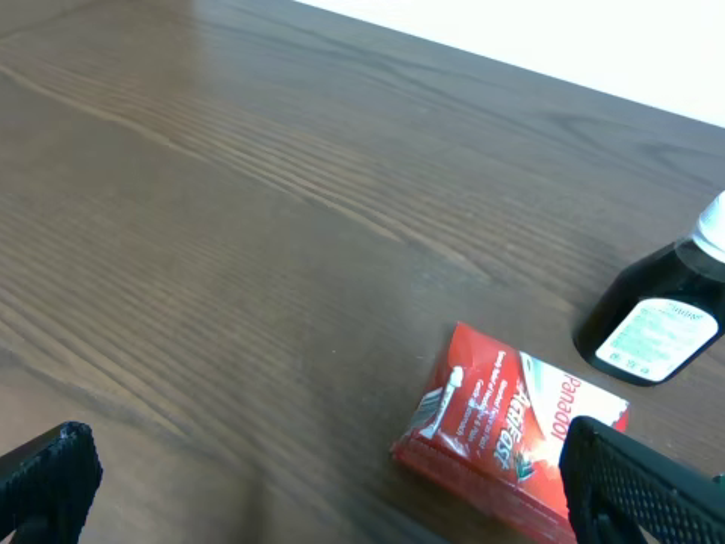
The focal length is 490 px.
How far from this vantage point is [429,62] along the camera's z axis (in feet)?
1.779

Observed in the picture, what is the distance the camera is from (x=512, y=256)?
0.343m

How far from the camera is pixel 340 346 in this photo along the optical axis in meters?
0.270

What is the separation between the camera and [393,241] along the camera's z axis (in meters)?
0.336

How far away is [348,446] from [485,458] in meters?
0.063

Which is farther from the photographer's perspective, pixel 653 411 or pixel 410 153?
pixel 410 153

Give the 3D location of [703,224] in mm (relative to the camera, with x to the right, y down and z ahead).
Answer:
(146, -20, 224)

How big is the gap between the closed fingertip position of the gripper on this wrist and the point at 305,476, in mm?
138

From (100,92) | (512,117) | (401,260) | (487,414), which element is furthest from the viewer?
(512,117)

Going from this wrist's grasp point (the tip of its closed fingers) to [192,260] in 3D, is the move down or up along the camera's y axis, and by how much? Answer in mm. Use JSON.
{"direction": "up", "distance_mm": 41}

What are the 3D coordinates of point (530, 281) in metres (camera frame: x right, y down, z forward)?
(0.108, 0.006, 0.329)

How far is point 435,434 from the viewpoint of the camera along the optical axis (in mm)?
211

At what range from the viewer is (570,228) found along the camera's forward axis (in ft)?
1.228

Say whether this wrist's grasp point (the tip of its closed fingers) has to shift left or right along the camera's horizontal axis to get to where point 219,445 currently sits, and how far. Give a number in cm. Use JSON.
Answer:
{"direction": "left", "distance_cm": 5.7}

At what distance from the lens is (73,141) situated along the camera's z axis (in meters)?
0.358

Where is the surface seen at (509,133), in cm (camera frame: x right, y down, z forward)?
(13.2, -12.5, 45.8)

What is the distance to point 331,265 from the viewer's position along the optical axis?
311 mm

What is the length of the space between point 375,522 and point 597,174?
348mm

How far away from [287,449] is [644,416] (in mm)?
189

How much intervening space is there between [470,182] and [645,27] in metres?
0.279

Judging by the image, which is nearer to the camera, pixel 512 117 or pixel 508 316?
pixel 508 316

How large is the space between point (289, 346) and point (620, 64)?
0.483 meters

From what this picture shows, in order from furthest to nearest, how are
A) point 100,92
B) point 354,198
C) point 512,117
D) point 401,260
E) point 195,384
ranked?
point 512,117
point 100,92
point 354,198
point 401,260
point 195,384

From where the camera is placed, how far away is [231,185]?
351 millimetres

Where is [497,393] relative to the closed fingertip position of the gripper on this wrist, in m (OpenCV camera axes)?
(0.070, 0.021, 0.131)

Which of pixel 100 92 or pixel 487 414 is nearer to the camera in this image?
pixel 487 414

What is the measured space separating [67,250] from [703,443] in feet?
1.215
